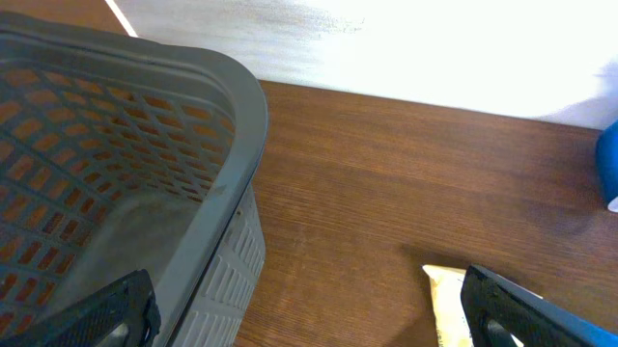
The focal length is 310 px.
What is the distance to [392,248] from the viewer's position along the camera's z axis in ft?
1.38

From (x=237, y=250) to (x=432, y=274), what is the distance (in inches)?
9.84

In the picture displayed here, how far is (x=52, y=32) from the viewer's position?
234 millimetres

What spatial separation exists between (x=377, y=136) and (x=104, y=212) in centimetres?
41.1

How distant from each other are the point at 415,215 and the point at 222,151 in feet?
0.94

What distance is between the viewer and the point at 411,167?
0.48m

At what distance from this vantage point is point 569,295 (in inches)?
14.95

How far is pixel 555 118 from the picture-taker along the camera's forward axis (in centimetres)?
49.2

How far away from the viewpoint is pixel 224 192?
15.5 cm

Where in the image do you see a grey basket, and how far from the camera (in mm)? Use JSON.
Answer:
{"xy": [145, 145], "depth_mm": 323}

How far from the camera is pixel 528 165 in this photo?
467 millimetres

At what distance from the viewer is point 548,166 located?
0.46 metres

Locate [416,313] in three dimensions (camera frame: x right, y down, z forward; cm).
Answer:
(13.0, 17.1, 38.1)

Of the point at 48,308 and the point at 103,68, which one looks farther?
the point at 48,308

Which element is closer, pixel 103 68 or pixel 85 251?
pixel 103 68

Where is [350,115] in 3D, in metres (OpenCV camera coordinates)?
(0.068, -0.101, 0.534)

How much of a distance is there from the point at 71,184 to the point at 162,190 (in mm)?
101

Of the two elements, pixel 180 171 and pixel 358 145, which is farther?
pixel 358 145
